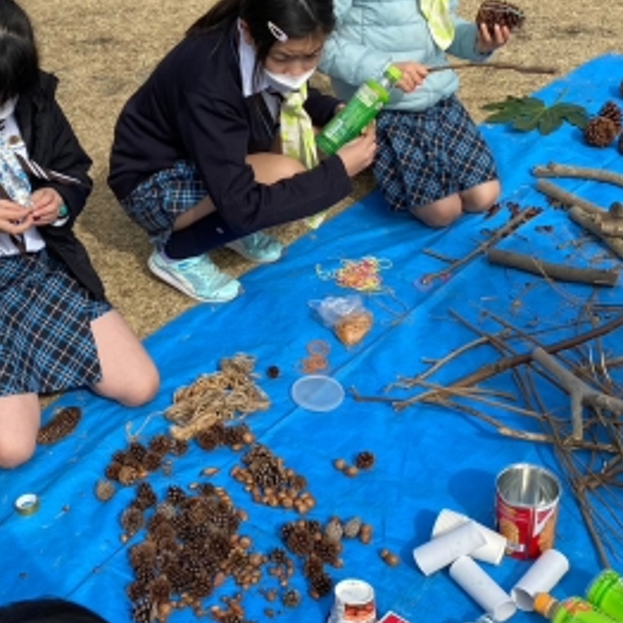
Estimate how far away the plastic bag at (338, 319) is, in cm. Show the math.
Opposite edges: (320, 299), (357, 344)
Real size ~ 20.2 cm
Size in the image = sqrt((357 - 320)**2 + (344 - 299)**2) = 58 px
Focal length ~ 1100 px
Depth = focal length * real size / size in the image = 1100 * 20.2 / 58 = 383.1 cm
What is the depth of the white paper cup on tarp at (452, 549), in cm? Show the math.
Opposite edges: (415, 565), (483, 530)
Real size ~ 19.1 cm
Size in the image = sqrt((483 - 415)**2 + (565 - 530)**2) = 76 px
Depth = focal length * real size / size in the image = 1100 * 19.1 / 76 = 276.4 cm
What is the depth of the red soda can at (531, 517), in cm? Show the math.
Opposite edges: (527, 462), (527, 559)
Real size ~ 24.1 cm
Size in the image = 559 - 462 = 97 px
Depth = focal length * real size / size in the image = 1100 * 24.1 / 97 = 273.3 cm
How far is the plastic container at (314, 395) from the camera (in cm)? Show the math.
Opposite edges: (290, 393), (345, 393)
Real size ~ 17.2 cm
Size in the image = 345 - 290 = 55 px
Depth = focal length * real size / size in the image = 1100 * 17.2 / 55 = 344.0 cm
